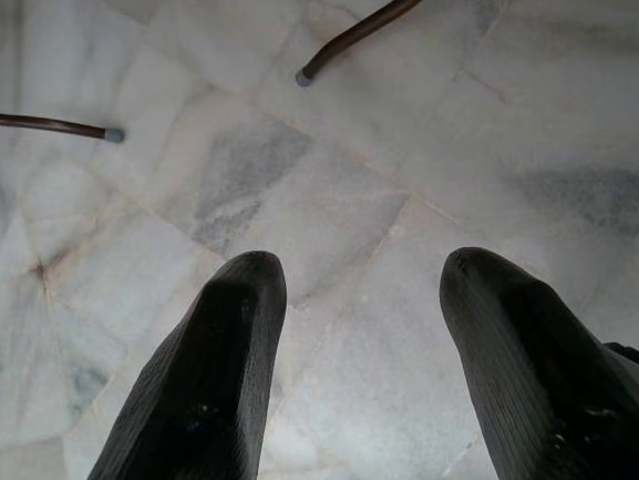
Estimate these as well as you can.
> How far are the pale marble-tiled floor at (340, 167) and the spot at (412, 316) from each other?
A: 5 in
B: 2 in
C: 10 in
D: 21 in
C
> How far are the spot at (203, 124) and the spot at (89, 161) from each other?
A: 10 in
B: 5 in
A
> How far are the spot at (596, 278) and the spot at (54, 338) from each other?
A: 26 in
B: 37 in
B
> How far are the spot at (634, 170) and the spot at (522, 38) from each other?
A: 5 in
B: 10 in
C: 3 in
B
